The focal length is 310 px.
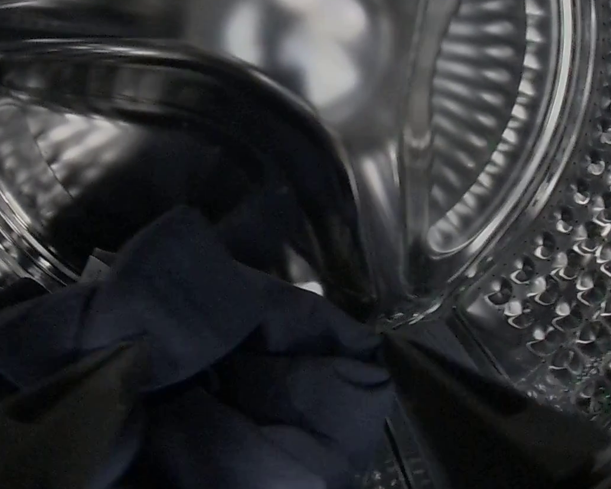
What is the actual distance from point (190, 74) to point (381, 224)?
0.14 meters

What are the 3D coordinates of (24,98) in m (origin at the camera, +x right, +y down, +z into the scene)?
(-0.158, -0.076, 0.115)

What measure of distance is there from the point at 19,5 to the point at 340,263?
0.26m

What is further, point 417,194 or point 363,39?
point 417,194

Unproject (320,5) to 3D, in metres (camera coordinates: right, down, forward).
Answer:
(0.010, -0.106, 0.112)

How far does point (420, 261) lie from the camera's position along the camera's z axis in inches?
9.50

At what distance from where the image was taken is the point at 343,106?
146 mm

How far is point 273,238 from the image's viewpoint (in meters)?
0.20

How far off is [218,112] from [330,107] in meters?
0.06

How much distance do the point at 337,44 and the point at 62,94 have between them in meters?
0.15

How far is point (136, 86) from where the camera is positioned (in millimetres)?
123

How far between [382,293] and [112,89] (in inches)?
9.17

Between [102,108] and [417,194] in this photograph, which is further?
[417,194]

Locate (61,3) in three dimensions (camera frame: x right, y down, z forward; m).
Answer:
(-0.117, -0.112, 0.089)

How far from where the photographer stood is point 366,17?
0.388 ft

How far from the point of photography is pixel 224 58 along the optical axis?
0.396 ft

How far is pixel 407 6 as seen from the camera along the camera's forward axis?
0.12m

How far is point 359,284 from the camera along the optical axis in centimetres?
23.9

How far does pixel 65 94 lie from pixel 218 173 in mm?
99

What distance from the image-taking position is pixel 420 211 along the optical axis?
0.20 meters
